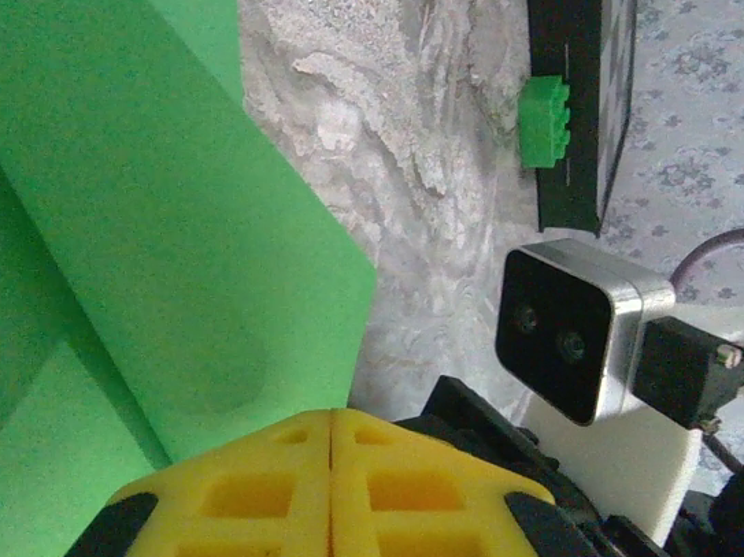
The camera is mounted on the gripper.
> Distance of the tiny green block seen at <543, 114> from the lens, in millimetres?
321 mm
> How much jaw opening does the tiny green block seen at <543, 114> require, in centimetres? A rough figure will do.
3 cm
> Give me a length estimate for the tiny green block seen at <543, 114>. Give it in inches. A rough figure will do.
2 in
